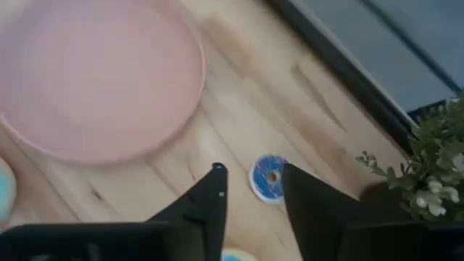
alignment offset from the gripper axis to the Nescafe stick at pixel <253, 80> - No Nescafe stick in this image
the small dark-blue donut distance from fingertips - 149 millimetres
